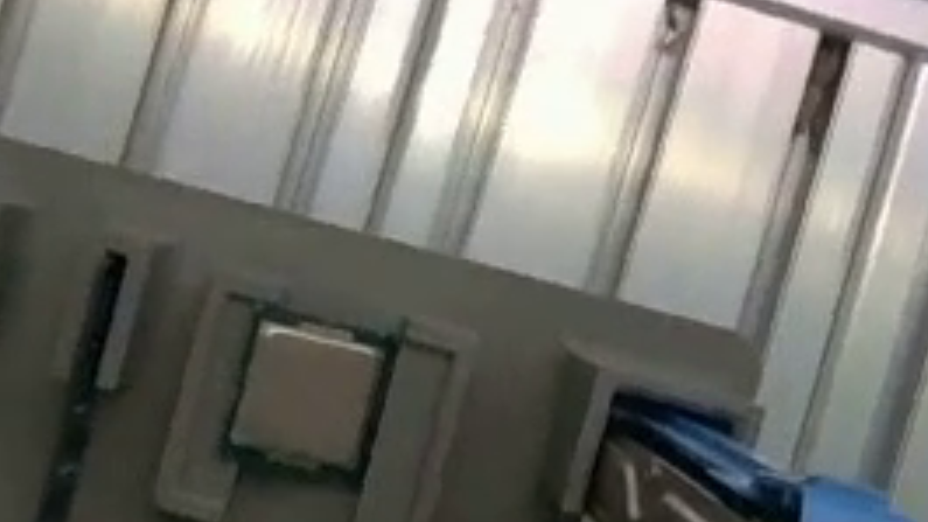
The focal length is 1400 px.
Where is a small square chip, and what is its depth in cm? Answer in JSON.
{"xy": [306, 390], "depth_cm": 32.9}
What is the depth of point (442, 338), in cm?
32.9
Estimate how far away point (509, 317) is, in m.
0.340
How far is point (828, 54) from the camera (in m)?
0.355
